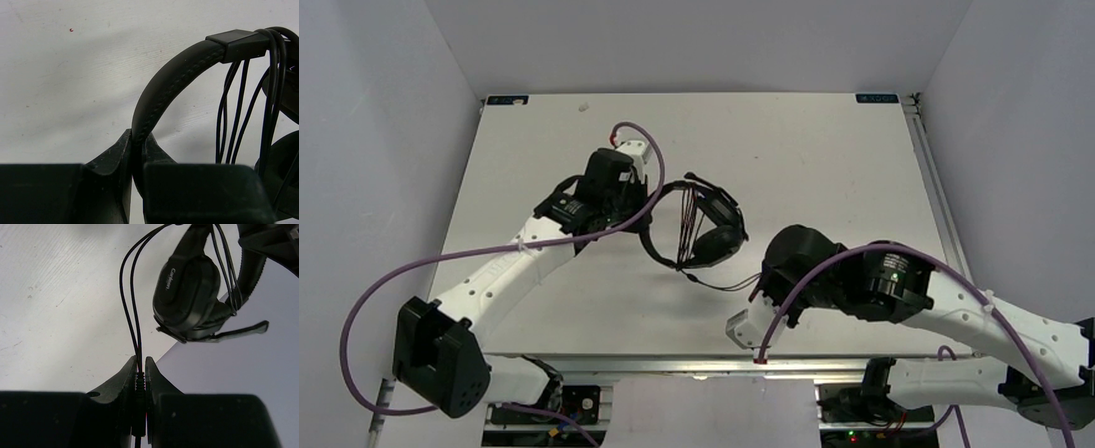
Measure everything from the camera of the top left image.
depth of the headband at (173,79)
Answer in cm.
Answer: 10 centimetres
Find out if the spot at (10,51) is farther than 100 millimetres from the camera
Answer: yes
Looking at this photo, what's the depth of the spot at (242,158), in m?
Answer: 0.35 metres
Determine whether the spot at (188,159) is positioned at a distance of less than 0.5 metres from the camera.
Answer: yes
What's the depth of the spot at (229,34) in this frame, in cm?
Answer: 10 centimetres
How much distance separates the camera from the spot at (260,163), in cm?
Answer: 12 centimetres
